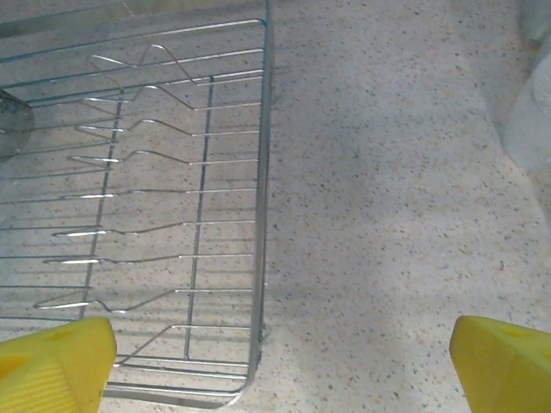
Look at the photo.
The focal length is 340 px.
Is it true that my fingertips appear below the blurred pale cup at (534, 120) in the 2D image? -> yes
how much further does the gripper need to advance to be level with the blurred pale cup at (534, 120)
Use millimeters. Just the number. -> 165
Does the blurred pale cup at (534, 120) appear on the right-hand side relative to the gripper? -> yes
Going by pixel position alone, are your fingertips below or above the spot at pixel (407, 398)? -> above
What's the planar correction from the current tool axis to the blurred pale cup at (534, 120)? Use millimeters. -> right 174; up 26
